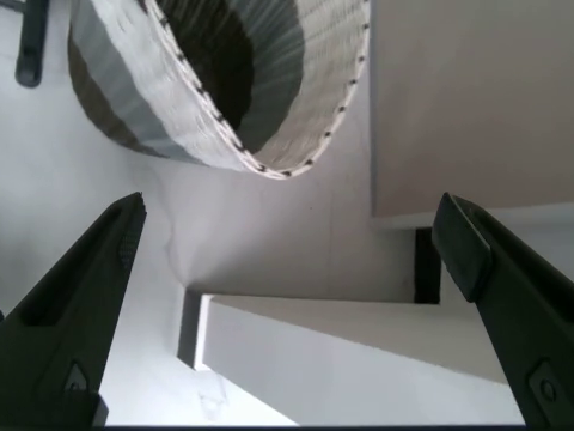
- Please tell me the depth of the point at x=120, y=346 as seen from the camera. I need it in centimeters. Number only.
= 75.1
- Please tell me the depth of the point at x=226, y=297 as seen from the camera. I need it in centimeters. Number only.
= 75.7
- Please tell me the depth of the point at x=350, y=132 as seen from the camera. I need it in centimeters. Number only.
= 114.4
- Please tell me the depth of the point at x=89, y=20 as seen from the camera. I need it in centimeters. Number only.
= 49.2
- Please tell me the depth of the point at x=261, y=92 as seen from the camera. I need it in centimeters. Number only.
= 72.2
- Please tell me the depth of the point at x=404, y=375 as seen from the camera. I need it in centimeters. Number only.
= 38.9
